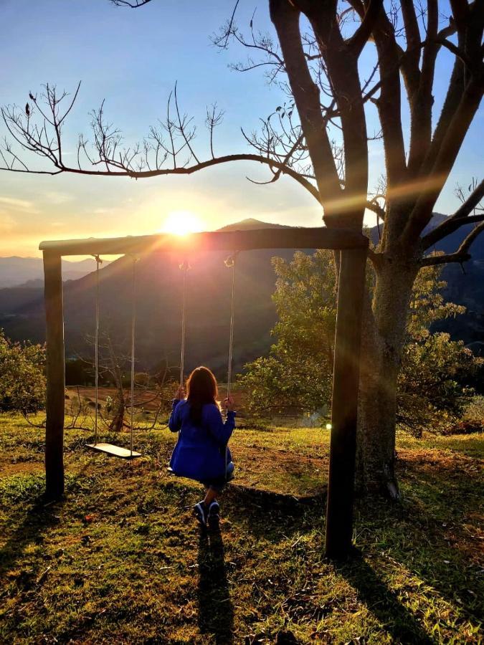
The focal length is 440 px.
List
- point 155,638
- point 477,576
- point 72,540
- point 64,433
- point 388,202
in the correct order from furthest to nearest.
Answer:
point 64,433, point 388,202, point 72,540, point 477,576, point 155,638

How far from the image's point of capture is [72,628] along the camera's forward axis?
3.01 meters

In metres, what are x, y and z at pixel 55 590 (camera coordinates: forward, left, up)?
(3.43, 1.44, -2.07)

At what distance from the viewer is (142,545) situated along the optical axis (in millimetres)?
4070

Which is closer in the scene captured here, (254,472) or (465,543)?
(465,543)

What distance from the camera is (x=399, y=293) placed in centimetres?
515

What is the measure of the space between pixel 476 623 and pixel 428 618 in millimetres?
294

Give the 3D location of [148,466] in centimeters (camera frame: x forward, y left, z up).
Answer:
(623, 131, -204)

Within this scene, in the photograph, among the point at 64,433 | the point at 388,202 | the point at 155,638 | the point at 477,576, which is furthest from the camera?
the point at 64,433

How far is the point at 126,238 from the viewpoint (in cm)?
475

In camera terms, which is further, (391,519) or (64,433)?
(64,433)

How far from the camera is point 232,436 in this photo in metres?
10.0

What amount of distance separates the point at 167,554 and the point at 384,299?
3542 mm

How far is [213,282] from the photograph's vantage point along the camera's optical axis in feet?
187

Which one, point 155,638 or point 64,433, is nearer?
point 155,638

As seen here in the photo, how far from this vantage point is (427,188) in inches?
185

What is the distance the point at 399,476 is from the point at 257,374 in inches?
178

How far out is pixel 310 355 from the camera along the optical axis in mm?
9875

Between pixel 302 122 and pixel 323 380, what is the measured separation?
246 inches

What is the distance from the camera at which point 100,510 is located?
4.84 meters

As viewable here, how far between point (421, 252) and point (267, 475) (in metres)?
3.37

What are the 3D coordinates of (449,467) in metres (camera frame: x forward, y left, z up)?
(6.57, -3.08, -2.16)

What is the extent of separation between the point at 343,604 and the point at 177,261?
3446 mm
